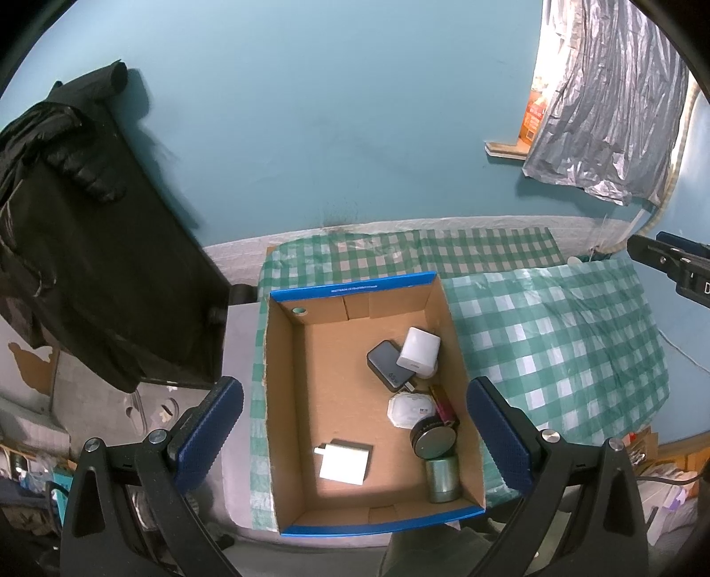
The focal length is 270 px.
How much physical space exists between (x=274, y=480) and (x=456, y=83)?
2.688ft

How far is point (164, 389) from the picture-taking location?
107.2 centimetres

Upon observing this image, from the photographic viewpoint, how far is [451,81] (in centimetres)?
46.2

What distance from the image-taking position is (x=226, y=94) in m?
0.456

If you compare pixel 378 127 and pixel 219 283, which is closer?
pixel 378 127

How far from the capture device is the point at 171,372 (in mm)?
759

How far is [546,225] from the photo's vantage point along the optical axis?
90.7 cm

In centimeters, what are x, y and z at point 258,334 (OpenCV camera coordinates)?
(-15.8, 5.9, 43.5)

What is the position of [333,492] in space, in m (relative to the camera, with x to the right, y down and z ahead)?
(-0.027, 0.268, 0.309)

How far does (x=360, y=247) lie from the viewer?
0.924 metres

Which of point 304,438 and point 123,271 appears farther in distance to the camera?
point 123,271

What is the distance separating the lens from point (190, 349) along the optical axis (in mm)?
801

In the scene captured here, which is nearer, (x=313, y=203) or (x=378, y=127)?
(x=378, y=127)

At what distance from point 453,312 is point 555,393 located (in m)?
0.235

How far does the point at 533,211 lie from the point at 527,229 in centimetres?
8.3

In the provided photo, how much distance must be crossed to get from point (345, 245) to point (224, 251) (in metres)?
0.483

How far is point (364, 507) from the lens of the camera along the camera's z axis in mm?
293
